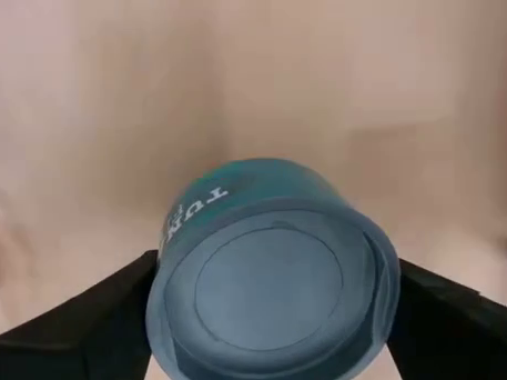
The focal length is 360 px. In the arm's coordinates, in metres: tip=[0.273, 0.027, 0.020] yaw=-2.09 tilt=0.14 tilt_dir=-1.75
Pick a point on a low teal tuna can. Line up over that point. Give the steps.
Low teal tuna can: at (271, 290)
Where the gripper would land: (270, 262)
Gap right in the picture: about -0.004 m
Gap up in the picture: about 0.001 m
Picture right, in the arm's axes = (cos(yaw), sin(yaw)) = (cos(-2.09), sin(-2.09)) = (-0.496, -0.868)
Picture up, in the arm's axes = (-sin(yaw), cos(yaw)) = (0.868, -0.496)
Move = gap right * picture right + gap up * picture up = -0.004 * (-0.496, -0.868) + 0.001 * (0.868, -0.496) = (0.003, 0.003) m
New position = tip + move = (0.273, 0.027) + (0.003, 0.003) = (0.276, 0.030) m
Distance to move = sqrt(0.003^2 + 0.003^2) = 0.004 m
Lined up before the move (within 0.02 m)? 0.004 < 0.02, so yes
